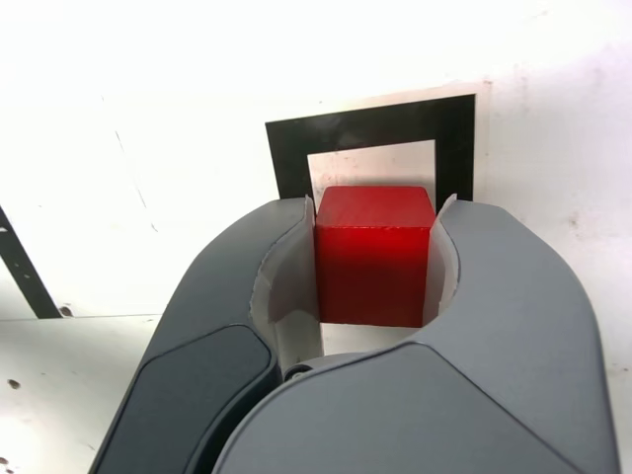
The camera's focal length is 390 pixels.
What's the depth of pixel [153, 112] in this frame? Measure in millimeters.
192 millimeters

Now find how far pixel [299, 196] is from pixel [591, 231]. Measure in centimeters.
14.9 centimeters

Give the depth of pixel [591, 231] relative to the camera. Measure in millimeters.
192 millimeters

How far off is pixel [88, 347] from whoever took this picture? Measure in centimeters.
27.4 centimeters

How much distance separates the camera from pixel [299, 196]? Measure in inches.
8.0 inches

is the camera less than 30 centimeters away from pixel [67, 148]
yes

